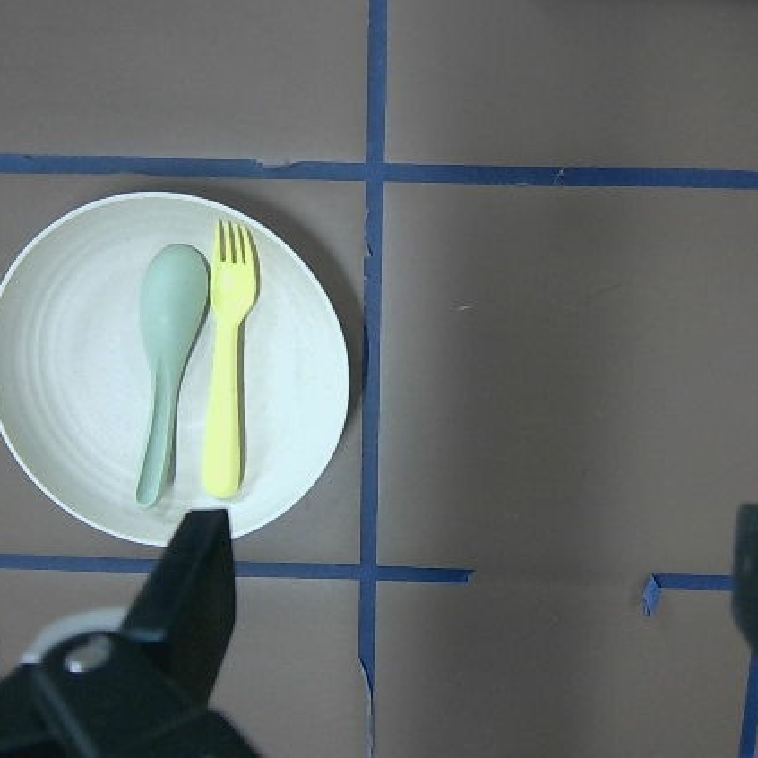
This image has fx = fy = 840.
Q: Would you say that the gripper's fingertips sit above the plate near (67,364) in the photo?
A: Nope.
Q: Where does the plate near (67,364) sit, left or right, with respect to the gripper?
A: left
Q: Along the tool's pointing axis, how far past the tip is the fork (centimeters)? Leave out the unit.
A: 29.8
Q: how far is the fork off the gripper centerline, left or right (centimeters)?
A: left: 12.0
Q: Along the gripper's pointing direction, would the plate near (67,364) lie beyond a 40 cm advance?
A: Nope.
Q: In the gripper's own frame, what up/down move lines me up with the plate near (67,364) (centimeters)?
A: down: 4.9
